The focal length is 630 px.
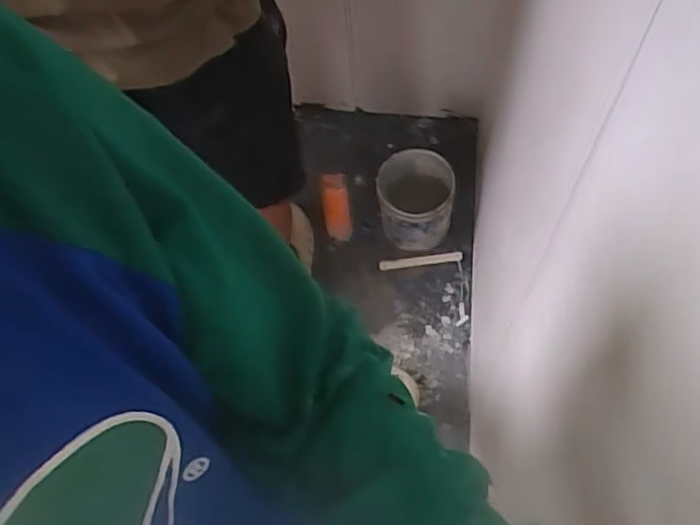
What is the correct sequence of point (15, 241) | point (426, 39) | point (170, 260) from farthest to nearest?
point (426, 39) > point (170, 260) > point (15, 241)

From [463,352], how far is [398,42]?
780 mm

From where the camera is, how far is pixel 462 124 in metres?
1.791

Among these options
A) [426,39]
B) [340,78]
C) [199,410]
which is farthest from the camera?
[340,78]

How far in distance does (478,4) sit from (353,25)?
1.039 feet

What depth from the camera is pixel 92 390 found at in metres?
0.211

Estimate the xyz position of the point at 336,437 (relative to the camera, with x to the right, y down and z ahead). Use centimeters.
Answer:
(-0.6, 8.3, 30.6)

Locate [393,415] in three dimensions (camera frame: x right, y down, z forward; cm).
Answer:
(2.2, 7.6, 31.6)

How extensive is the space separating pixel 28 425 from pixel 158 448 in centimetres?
5.5

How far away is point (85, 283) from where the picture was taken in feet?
0.666

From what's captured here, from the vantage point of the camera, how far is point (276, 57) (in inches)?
38.27

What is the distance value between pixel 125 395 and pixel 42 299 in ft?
0.145

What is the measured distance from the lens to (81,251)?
20.0 centimetres

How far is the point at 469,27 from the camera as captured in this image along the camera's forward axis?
1470 millimetres

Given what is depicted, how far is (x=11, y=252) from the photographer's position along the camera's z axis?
0.190 m

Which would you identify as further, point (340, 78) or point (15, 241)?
point (340, 78)

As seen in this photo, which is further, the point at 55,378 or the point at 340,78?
the point at 340,78

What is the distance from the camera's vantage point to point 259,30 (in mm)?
931

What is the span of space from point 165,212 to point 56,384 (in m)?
0.064

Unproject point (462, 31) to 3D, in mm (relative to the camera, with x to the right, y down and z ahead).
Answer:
(270, -553, 1491)

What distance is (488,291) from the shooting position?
4.105 ft

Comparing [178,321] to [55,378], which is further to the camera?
[178,321]

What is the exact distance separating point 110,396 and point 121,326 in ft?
0.075
